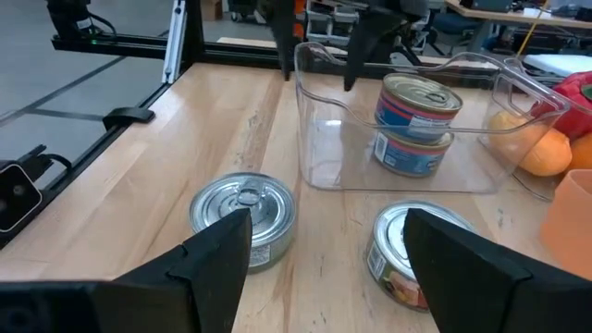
Query: Please tell me the depth of point 539,207 as seen from the camera. In centimetres, please. Just the number.
Result: 34
Query: Find the depth of point 315,220. In centimetres, please. Just the number.
Result: 31
Query: How distant is point 406,272 from point 315,220, in centimetres? Just the number.
Result: 11
Query: i need the depth for point 103,47
In centimetres, please. Just the number.
Result: 60
Query: Nearer to camera: point 406,272, or point 16,207?
Result: point 406,272
Query: how far away is point 380,302 from point 16,207
In centimetres, please. Just the number.
Result: 33
Query: From where this photo was taken, how far away is point 380,302, in centimetres? Just the number.
Result: 24
